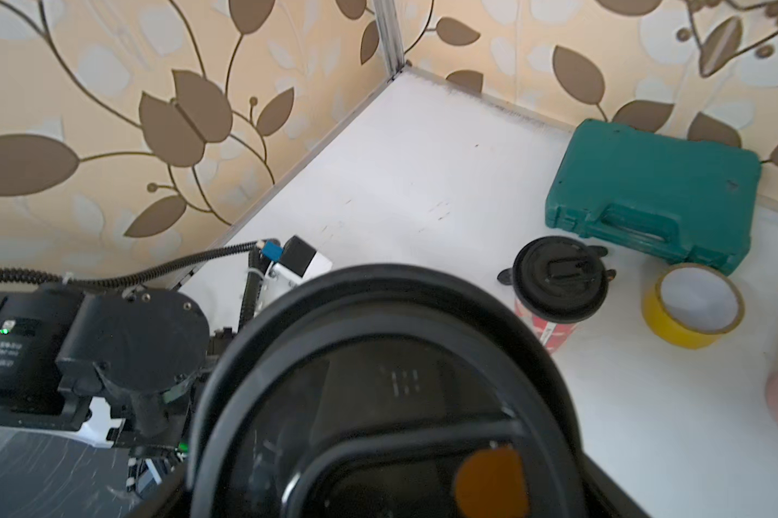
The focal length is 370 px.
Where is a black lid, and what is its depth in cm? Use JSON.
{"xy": [558, 270], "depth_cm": 35.6}
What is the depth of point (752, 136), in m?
0.51
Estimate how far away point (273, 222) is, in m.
0.72
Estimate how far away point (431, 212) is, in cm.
64.7
